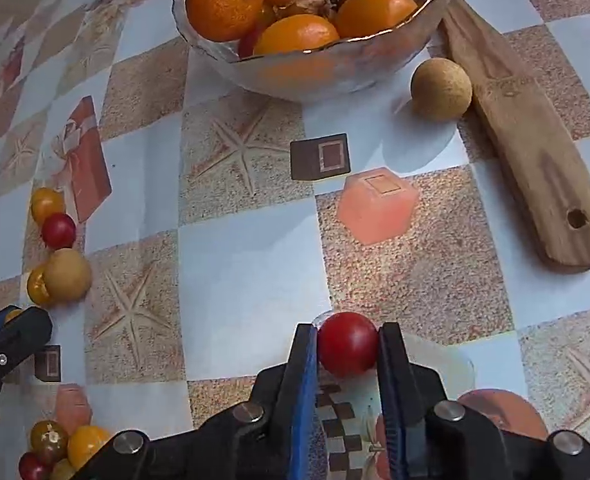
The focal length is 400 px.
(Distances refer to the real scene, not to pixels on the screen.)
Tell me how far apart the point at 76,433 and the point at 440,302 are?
160 mm

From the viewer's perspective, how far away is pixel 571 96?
0.13 m

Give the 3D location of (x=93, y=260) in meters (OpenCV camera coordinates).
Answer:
(-0.103, 0.010, 0.183)

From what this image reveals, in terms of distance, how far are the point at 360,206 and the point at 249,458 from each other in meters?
0.10

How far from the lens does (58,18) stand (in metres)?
0.31

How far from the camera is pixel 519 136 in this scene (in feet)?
0.42

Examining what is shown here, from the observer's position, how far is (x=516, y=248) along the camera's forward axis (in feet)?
0.41

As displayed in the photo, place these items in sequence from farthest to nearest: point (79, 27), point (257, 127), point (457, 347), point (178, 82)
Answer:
point (79, 27) → point (178, 82) → point (257, 127) → point (457, 347)

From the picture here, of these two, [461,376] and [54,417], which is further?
[54,417]

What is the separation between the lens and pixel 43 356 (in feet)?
0.59

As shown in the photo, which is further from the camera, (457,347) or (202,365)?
(202,365)

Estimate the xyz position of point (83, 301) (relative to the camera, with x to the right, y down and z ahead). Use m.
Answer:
(-0.107, 0.030, 0.178)

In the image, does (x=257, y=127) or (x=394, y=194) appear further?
(x=257, y=127)

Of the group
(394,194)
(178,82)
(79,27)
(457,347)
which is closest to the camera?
(457,347)

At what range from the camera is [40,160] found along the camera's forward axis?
0.746 feet

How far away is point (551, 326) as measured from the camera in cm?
11.4

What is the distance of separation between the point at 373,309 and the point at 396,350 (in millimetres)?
38

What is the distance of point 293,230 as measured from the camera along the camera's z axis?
6.07 inches

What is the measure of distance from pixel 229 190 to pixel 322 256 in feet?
0.17

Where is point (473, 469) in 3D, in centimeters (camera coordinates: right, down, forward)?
(2.9, 3.9, 5.3)

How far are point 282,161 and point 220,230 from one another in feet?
0.13

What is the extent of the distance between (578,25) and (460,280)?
0.14m

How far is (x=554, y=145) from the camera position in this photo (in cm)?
12.2
